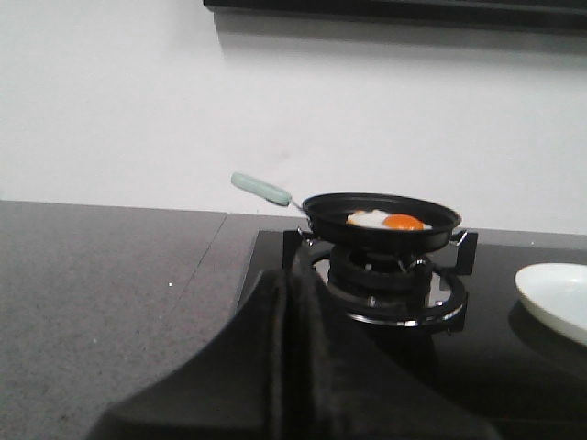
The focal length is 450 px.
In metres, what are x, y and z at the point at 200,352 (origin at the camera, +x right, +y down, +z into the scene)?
(-0.015, 0.025, 0.075)

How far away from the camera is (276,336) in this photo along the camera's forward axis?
0.084 m

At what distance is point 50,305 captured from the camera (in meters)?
0.425

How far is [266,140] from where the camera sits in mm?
735

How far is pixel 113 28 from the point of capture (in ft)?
2.262

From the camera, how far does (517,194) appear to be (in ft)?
2.468

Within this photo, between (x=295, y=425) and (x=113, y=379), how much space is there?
29.4 cm

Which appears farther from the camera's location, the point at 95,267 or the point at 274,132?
the point at 274,132

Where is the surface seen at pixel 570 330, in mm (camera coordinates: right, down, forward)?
(238, 113, 391)

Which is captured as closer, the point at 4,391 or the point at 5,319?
the point at 4,391

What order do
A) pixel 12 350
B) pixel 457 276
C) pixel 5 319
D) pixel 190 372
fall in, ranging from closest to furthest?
pixel 190 372
pixel 12 350
pixel 5 319
pixel 457 276

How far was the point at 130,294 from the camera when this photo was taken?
456 mm

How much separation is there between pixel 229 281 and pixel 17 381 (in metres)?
0.218

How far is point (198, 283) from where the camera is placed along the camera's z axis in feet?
1.600

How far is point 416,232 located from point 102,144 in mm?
557

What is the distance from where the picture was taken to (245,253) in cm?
58.4

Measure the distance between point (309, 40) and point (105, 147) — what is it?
14.64 inches

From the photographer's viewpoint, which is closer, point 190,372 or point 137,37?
point 190,372

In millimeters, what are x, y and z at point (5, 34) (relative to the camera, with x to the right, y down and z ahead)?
(-442, -254, 694)

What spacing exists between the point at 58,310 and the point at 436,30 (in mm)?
620

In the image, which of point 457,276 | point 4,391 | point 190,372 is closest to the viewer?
point 190,372

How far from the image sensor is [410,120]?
2.370 ft

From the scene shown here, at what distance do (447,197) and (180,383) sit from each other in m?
0.746
